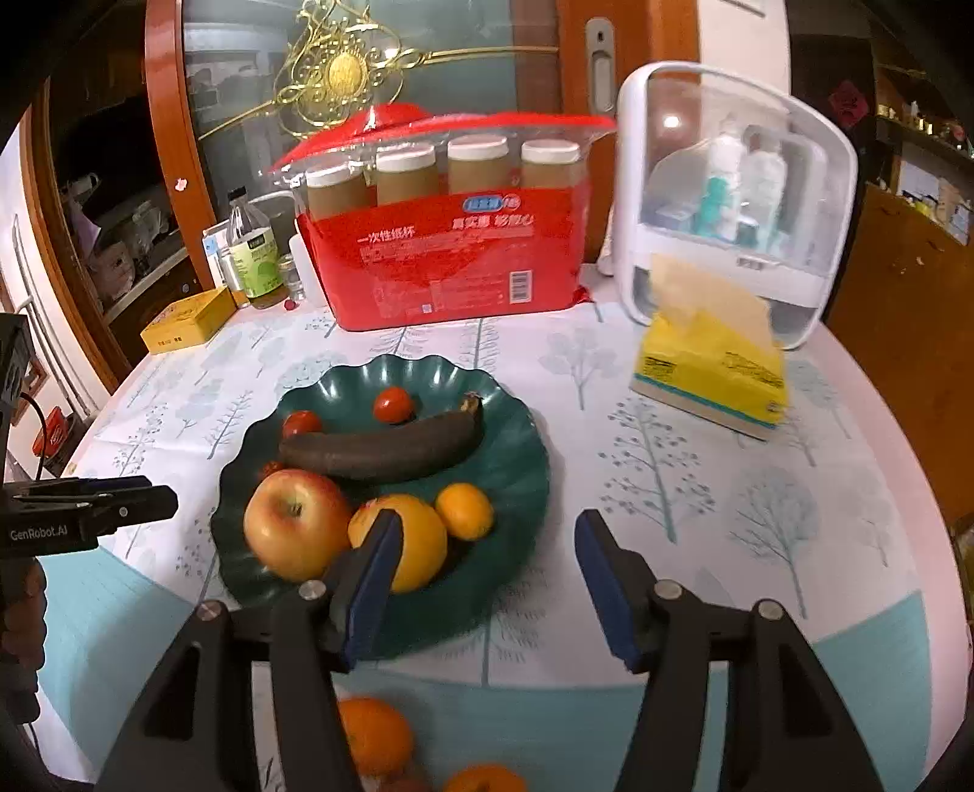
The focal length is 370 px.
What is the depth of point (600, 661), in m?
0.16
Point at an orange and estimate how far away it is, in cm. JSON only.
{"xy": [366, 724], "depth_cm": 11.9}
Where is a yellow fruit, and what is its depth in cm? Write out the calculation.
Position in the image: (464, 507)
Endpoints: (450, 484), (481, 538)
Span in the image = sqrt((481 - 450)^2 + (538 - 484)^2) = 62 px
Actual span ≈ 3.5 cm
Distance from the camera = focal length * actual span / span in the image = 370 * 3.5 / 62 = 20.9 cm
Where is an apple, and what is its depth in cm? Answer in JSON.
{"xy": [296, 518], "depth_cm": 17.5}
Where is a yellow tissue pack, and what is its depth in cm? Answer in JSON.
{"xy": [708, 359], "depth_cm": 24.6}
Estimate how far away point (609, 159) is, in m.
0.39
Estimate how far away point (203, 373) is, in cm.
38.2
